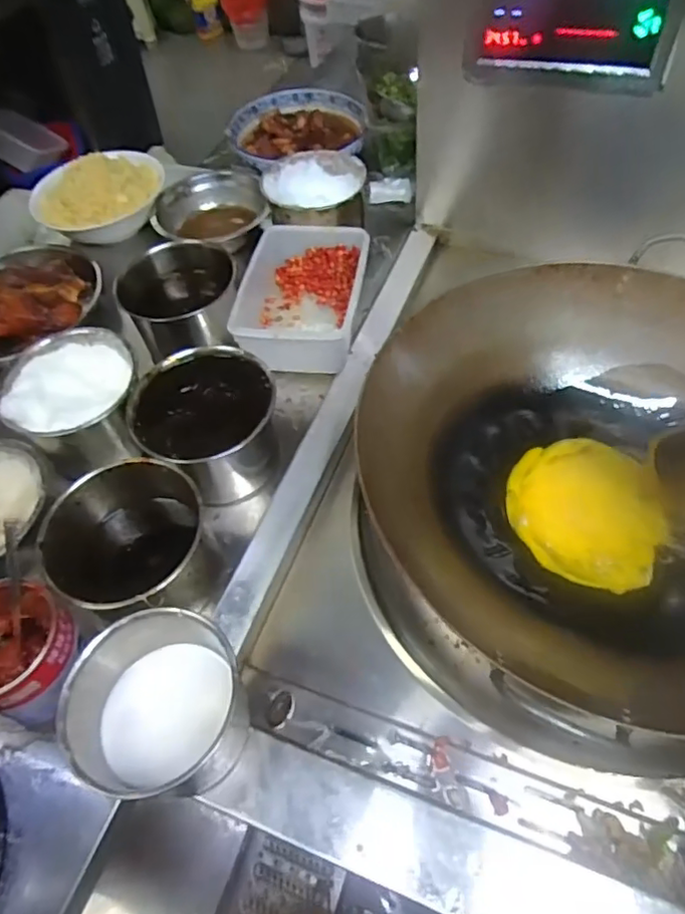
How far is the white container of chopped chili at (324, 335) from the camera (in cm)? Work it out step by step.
Edge pixels: (298, 227), (298, 373)
Actual span ≈ 20.2 cm
Apparent span = 373 - 227 = 146 px
Focal length ≈ 600 px
Depth = focal length * actual span / apparent span = 600 * 20.2 / 146 = 83.0 cm
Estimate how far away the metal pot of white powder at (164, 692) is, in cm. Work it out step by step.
Edge pixels: (56, 711), (248, 711)
Actual span ≈ 16.5 cm
Apparent span = 248 - 56 = 192 px
Depth = focal length * actual span / apparent span = 600 * 16.5 / 192 = 51.6 cm
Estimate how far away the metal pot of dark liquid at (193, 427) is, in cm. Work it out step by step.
Edge pixels: (206, 347), (207, 506)
Actual span ≈ 18.6 cm
Apparent span = sqrt((207 - 206)^2 + (506 - 347)^2) = 159 px
Depth = focal length * actual span / apparent span = 600 * 18.6 / 159 = 70.2 cm
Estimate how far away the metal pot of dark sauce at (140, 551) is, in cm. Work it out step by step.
Edge pixels: (40, 562), (222, 562)
Actual span ≈ 18.8 cm
Apparent span = 222 - 40 = 182 px
Depth = focal length * actual span / apparent span = 600 * 18.8 / 182 = 62.0 cm
